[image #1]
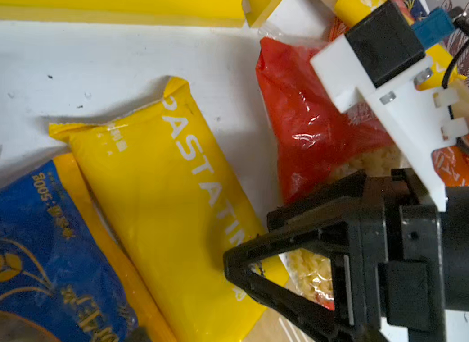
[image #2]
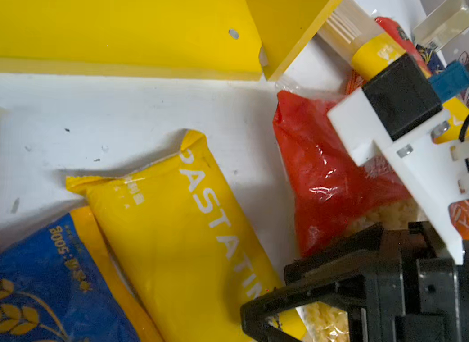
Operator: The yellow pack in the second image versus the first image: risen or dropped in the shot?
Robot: dropped
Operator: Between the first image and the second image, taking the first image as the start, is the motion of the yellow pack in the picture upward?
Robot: no
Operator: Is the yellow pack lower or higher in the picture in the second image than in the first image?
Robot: lower
